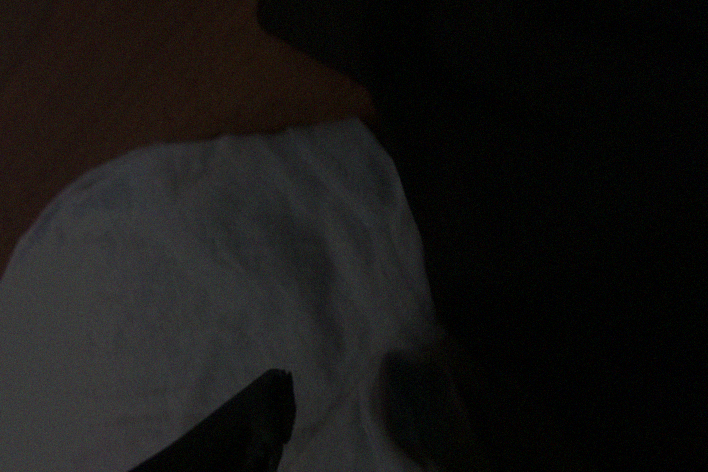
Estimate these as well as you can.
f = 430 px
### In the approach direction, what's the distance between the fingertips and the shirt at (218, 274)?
7.6 cm

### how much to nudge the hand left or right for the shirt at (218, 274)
left: 7.2 cm

